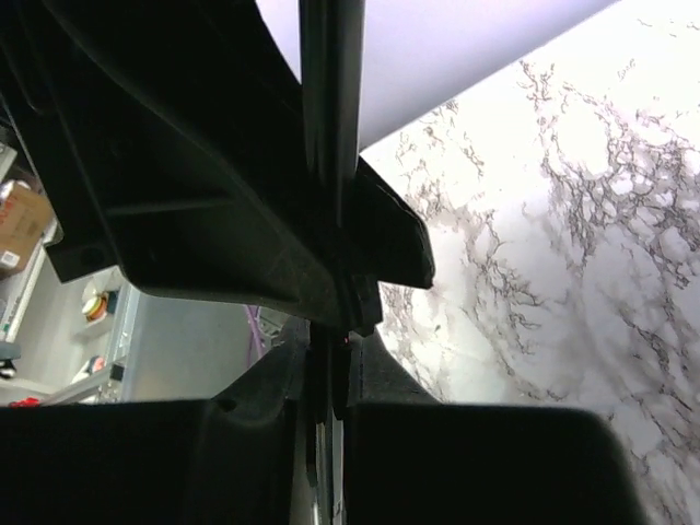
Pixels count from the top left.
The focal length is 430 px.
Where along the depth axis is pixel (255, 23), counting from the camera? About 10.4 cm
Find the depth of pixel (143, 392). About 79.3 cm
am i right that pixel (403, 182) is further from camera than pixel (327, 129)
Reply YES or NO. YES
Report the depth value at pixel (243, 400). About 7.4 cm
How far is pixel (407, 244) from where the picture was taken? About 8.5 cm
Say how far pixel (407, 244) is from pixel (327, 129). About 2.7 cm
